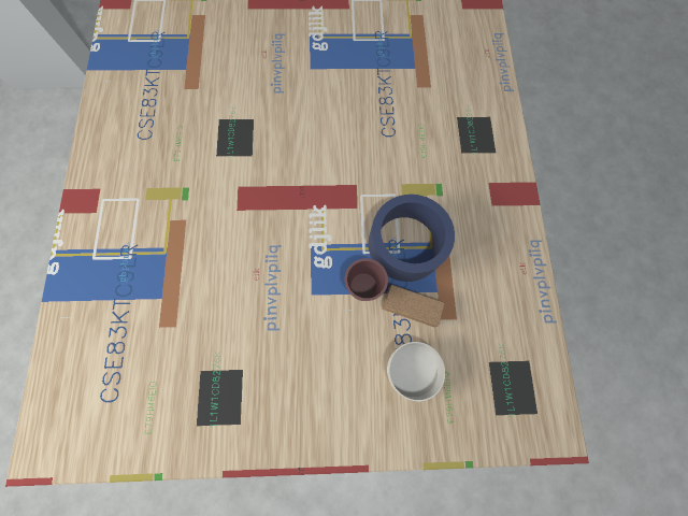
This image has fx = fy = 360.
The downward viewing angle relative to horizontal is 74°.
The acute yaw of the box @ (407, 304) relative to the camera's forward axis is 76°.
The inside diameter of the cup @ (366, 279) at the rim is 1.7 in.
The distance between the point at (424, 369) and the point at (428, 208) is 7.5 in.
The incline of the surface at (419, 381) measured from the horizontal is 0°.
